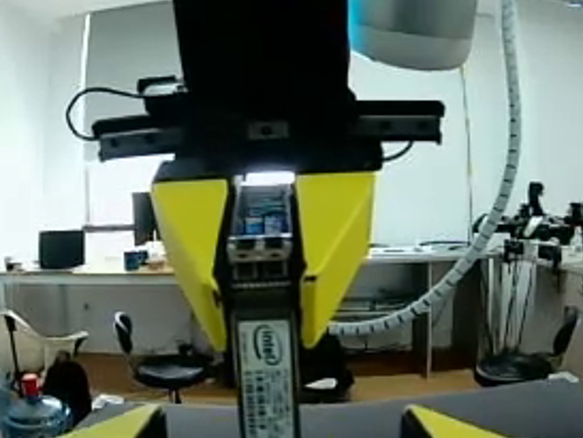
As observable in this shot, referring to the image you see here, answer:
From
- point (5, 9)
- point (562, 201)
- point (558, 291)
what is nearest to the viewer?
point (558, 291)

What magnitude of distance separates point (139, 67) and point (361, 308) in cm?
220.9

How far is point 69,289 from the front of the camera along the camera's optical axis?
2947 mm

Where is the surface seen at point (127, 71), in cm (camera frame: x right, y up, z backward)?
(-115.8, 105.9, -292.6)

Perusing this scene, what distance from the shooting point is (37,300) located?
275.7 cm

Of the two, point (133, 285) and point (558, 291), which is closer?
point (558, 291)

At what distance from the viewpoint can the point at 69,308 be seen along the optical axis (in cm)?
295.8

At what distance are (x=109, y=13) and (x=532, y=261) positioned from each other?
127.25 inches

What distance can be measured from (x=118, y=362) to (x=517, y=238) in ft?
8.599

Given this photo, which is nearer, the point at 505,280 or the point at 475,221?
the point at 505,280

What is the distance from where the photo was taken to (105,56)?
9.611 ft

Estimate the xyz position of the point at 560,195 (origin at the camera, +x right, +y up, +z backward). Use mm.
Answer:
(1858, 184, -2709)

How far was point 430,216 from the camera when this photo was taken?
2838 millimetres

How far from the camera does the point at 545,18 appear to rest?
2.740 metres

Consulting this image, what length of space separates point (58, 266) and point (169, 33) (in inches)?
68.91

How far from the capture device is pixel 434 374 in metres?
2.500

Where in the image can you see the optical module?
[265,342]

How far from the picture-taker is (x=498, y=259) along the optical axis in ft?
7.828
